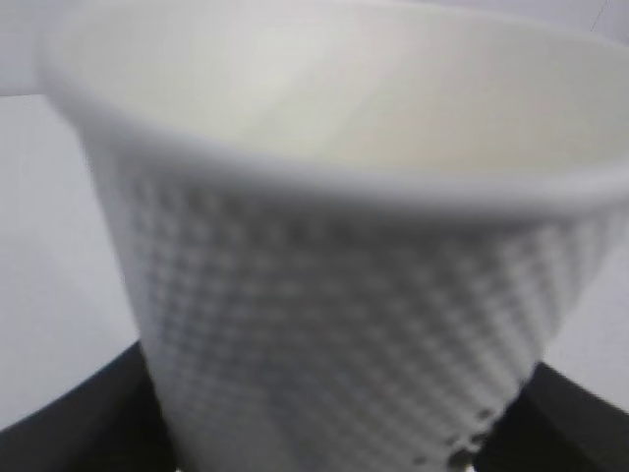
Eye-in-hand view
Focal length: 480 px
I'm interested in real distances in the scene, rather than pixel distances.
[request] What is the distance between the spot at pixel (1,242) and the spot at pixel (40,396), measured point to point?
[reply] About 11.0 centimetres.
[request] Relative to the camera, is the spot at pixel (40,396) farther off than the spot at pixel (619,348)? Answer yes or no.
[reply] No.
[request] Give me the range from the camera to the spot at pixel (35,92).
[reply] About 40.3 centimetres.
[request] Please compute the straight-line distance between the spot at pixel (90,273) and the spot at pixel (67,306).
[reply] About 2.5 centimetres.
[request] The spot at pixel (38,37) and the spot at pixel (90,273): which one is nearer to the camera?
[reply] The spot at pixel (90,273).
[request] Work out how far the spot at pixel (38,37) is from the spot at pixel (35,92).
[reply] About 4.8 centimetres.
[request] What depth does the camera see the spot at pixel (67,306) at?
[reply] About 25.3 centimetres.
